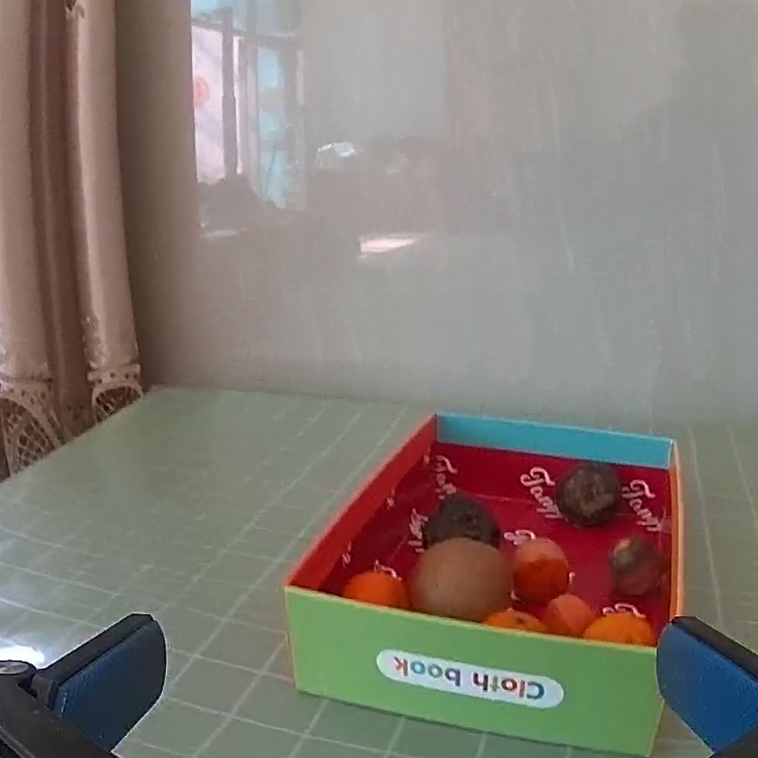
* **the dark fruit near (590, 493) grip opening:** 4 cm
